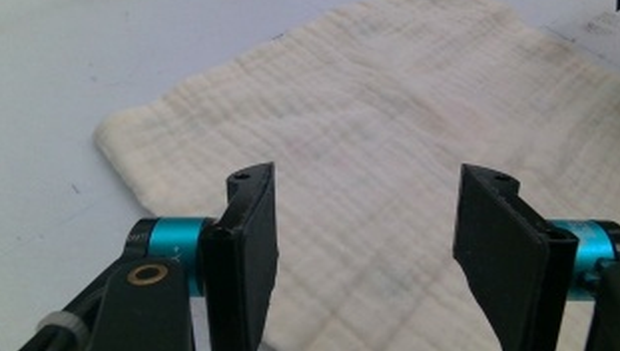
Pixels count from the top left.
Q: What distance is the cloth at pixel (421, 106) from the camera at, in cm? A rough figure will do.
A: 24 cm
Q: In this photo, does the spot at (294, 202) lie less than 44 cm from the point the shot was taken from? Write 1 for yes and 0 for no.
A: 1
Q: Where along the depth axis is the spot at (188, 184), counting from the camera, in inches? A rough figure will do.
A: 8 in
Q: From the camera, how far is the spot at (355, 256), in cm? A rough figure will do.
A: 18 cm
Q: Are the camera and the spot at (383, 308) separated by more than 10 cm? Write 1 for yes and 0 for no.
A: 1
